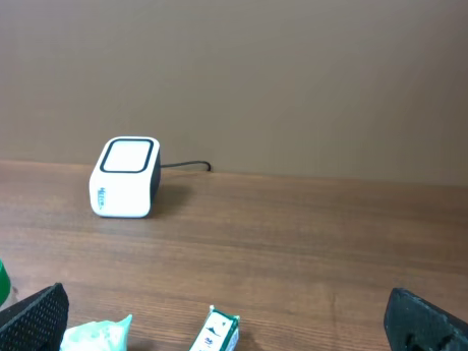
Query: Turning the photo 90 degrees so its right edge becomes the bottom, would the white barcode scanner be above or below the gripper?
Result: above
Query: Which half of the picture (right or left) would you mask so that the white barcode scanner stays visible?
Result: right
